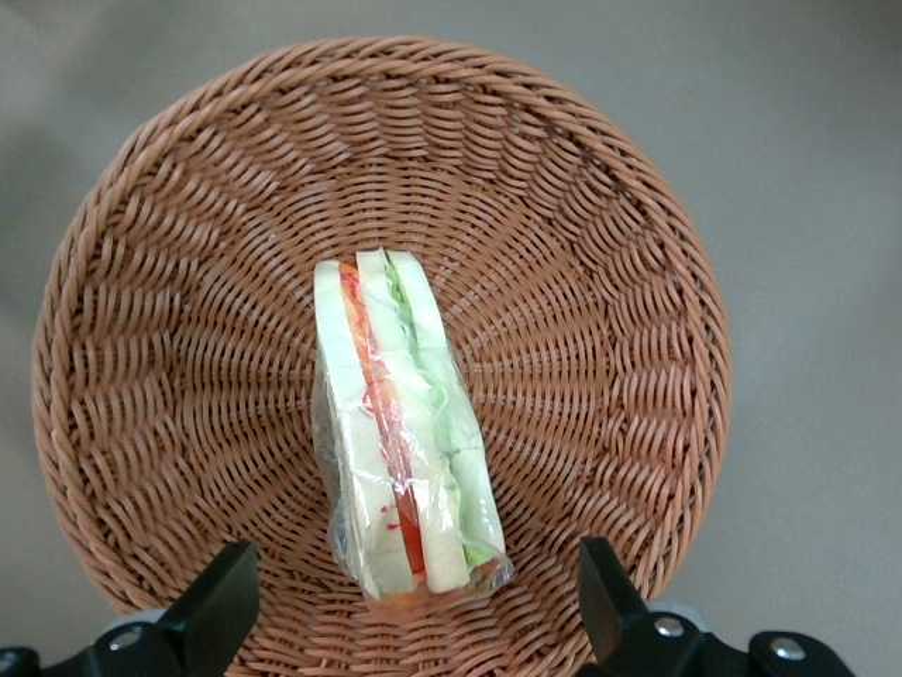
According to the camera on the gripper, do we move up or down to point at the wrapped wedge sandwich at (402, 430)? Answer: Up
Do you know how far the fingertips are from the round reddish-brown wicker basket at (157, 284), in cm? Answer: Around 17.5 centimeters
Report the distance the wrapped wedge sandwich at (402, 430) lies ahead of the fingertips along the gripper's heading. [cm] Answer: Around 3.0 centimeters
